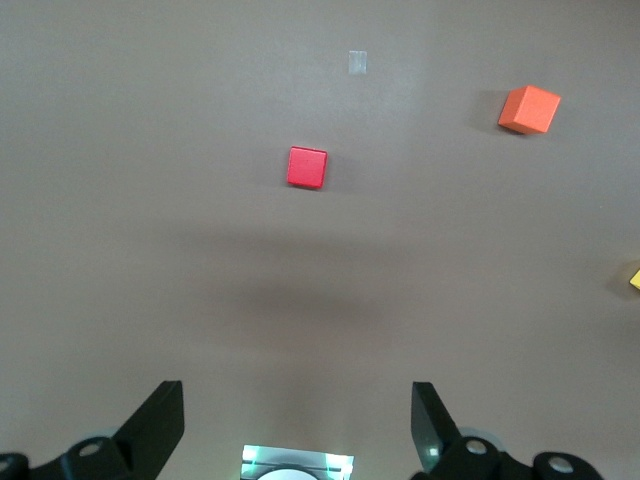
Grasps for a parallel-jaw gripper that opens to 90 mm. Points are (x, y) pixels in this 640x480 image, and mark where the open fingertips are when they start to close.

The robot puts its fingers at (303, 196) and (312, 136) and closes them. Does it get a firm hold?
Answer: Yes

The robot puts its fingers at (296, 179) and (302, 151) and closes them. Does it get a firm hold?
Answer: No

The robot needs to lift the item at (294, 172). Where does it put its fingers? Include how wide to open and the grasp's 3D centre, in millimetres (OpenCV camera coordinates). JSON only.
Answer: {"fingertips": [[282, 163], [331, 170]], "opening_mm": 70, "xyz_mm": [-22, -109, 548]}

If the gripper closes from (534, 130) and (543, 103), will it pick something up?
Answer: No

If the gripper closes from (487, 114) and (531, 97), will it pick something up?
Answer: No

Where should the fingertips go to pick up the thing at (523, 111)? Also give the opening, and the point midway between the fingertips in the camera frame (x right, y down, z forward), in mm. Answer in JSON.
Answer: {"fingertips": [[509, 140], [532, 79]], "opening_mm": 85, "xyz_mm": [276, -187, 538]}

